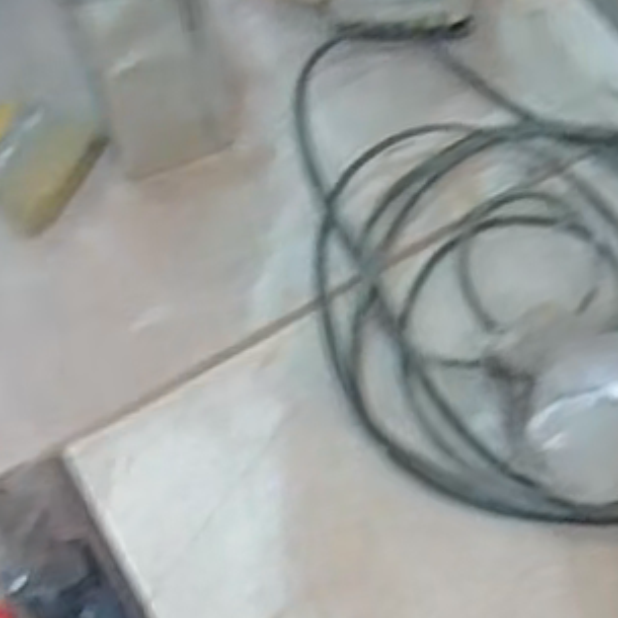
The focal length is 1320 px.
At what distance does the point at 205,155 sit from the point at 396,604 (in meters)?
0.394

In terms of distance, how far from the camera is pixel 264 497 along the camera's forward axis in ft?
3.341

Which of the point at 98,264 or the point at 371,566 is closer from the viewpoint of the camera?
the point at 371,566

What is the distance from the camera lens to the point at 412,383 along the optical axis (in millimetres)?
1042

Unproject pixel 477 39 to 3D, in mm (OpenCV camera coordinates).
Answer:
(145, -232, 1128)

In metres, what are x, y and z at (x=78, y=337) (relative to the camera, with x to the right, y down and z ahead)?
(-0.187, 0.023, 1.079)

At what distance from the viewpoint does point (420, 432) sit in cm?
103.0

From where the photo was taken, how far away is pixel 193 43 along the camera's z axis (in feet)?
3.248

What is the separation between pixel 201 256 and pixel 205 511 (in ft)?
0.682

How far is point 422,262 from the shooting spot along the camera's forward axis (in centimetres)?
106.2

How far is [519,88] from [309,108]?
0.181 metres

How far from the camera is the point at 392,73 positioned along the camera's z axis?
111.1 cm

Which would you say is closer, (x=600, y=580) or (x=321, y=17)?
(x=600, y=580)

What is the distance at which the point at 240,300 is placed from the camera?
107.0 cm

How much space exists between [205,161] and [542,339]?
320mm

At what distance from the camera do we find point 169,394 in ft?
3.476

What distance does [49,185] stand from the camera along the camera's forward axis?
1.101m

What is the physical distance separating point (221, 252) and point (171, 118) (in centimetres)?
11.6

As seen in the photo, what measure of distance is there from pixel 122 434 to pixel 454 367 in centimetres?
26.6

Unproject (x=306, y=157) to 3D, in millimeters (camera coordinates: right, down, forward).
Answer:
(-2, -128, 1108)
